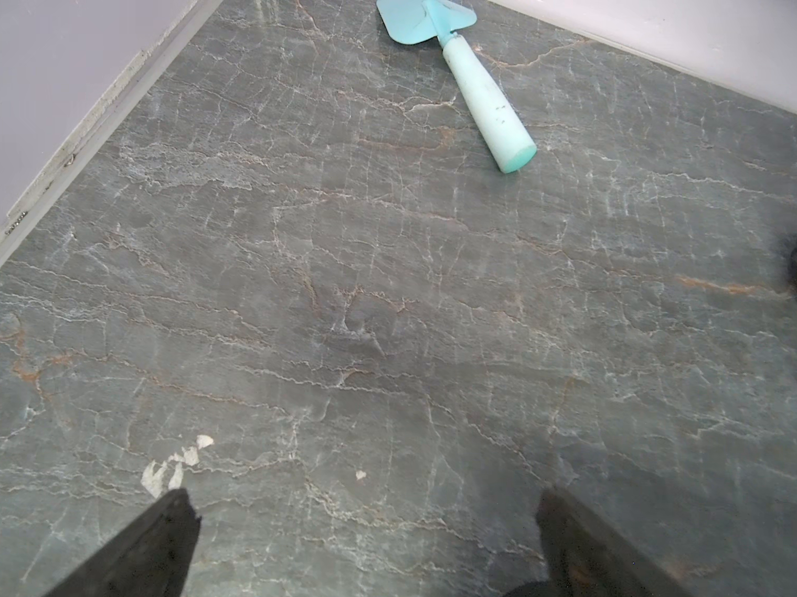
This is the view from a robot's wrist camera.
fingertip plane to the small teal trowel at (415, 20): 27.7 cm
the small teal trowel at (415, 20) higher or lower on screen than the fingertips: higher
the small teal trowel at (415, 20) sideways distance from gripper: right by 4.4 cm
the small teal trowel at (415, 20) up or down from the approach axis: up
